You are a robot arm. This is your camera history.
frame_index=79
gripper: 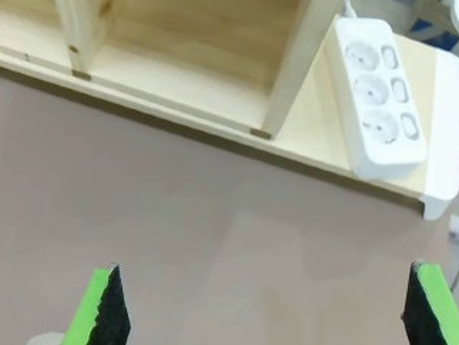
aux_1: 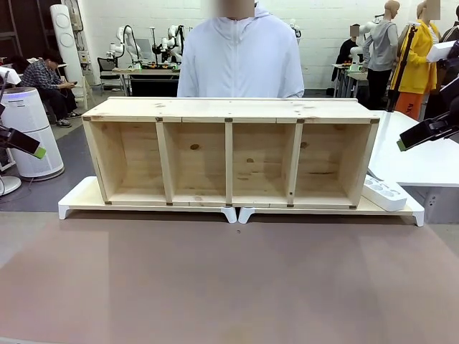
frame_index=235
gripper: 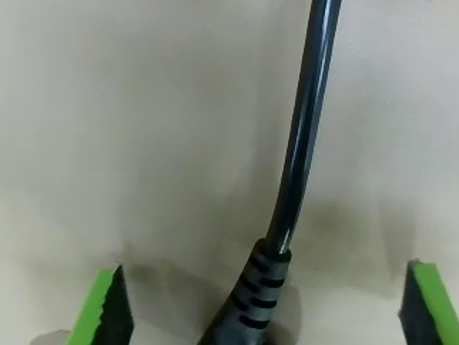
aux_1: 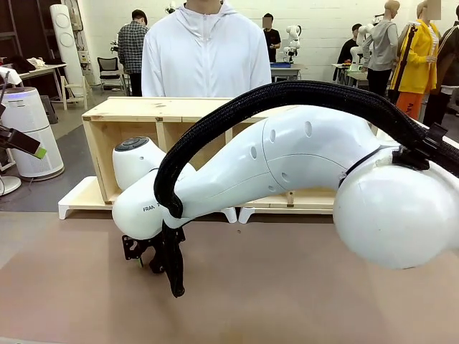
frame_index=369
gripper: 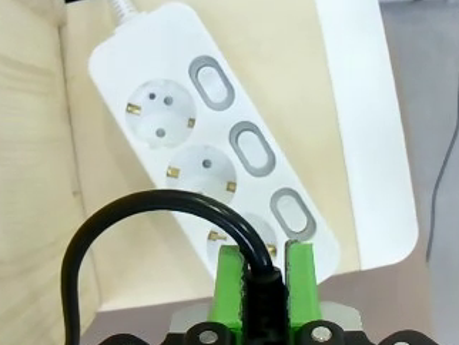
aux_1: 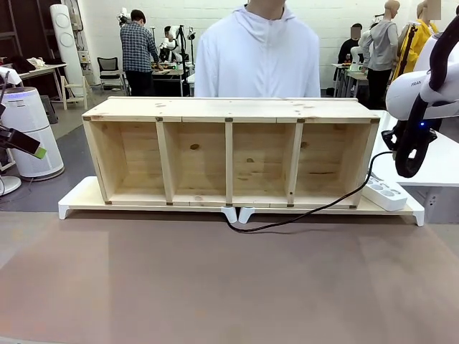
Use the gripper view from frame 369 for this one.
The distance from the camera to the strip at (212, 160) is 0.28 m.
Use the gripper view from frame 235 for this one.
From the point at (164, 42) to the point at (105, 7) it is 0.02 m.
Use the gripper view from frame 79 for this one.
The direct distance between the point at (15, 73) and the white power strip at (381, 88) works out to 0.41 m.
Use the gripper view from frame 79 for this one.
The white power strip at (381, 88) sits 0.51 m from the camera.
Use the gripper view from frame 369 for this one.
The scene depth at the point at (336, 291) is 0.37 m.
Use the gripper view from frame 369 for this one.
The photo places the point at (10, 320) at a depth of 0.19 m.
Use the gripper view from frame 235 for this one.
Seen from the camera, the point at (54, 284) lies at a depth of 0.16 m.
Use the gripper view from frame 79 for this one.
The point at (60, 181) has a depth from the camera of 0.52 m.
